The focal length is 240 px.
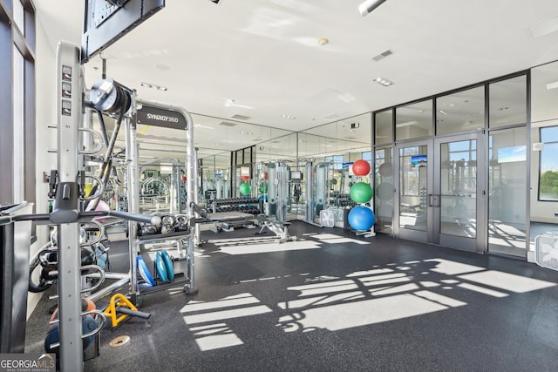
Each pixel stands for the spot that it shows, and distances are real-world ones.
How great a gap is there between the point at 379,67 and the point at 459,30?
115cm

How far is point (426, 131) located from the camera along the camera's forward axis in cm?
549

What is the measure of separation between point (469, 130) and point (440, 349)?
4446mm

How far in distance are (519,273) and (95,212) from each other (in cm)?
516

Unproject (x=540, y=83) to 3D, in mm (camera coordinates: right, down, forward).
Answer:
(4715, -1857, 4418)

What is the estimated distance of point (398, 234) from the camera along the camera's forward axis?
595 cm

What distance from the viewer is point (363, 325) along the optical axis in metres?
2.26

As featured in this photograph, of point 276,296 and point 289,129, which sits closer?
point 276,296

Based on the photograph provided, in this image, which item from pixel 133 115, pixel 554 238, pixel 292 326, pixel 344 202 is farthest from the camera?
pixel 344 202

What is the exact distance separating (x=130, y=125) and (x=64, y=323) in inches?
77.8

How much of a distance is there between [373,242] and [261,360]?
432cm

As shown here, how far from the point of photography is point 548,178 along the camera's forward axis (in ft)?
22.8

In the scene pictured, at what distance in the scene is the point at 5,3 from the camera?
2.20 metres

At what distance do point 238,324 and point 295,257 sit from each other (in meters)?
2.21

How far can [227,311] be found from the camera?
2.51m

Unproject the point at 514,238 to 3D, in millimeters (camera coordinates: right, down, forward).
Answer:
(4269, 947, 4430)

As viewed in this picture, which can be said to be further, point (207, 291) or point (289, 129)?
point (289, 129)

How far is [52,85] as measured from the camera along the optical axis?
345cm

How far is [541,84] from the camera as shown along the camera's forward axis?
4.46 meters

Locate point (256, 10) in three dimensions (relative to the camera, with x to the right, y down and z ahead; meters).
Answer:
(-0.25, -1.97, 2.75)

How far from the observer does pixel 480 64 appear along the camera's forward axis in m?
3.93

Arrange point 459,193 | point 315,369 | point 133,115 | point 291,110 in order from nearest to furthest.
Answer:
point 315,369 < point 133,115 < point 459,193 < point 291,110

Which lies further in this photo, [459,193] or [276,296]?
[459,193]
